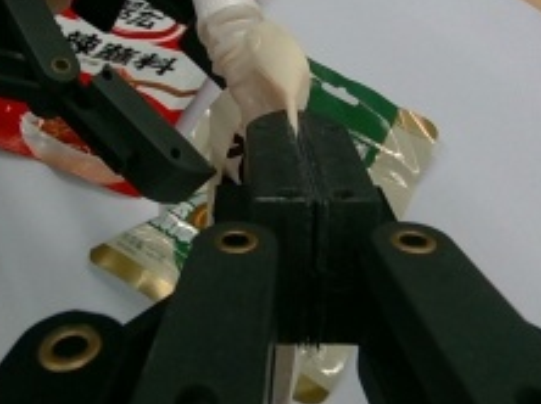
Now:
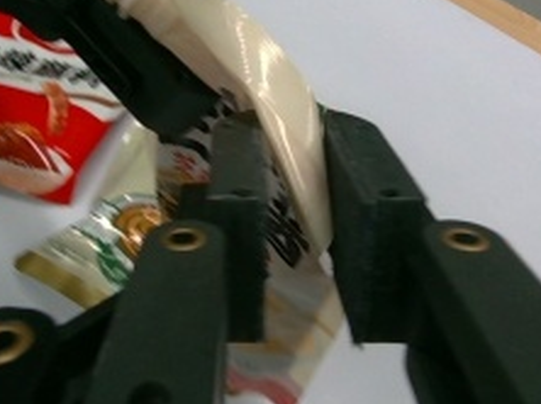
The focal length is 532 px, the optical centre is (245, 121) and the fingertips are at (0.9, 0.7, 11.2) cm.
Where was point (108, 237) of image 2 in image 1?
[185, 235]
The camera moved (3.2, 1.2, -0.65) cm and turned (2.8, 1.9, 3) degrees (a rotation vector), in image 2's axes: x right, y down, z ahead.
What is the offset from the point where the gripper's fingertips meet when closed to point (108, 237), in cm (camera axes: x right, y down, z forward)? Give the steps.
Same point in image 1: (185, 235)
Lens distortion: small
With the camera's turn undone = (185, 235) rotated by (-2.8, -1.9, -3) degrees = (173, 267)
Parallax in x = 173 - 108 = 65 px
Pixels from centre = 173 - 245 = -72 px
Depth = (focal length * move right - pixels from centre * move ahead) / parallax = (532 * 3.2 - (-72) * (-0.65)) / 65 = (1702.4 - 46.8) / 65 = 1655.6 / 65 = 25.5 cm
Right of the camera = (x - centre x) * depth / focal length = (108 - 245) * 25.5 / 532 = -6.6 cm
Down from the camera = (y - centre y) * depth / focal length = (237 - 121) * 25.5 / 532 = 5.6 cm
Offset = (right, down, depth) - fingertips = (-6.6, 5.6, 25.5) - (0.9, 0.7, 11.2) = (-7.5, 4.9, 14.3) cm
Is that point where the fingertips would close? no
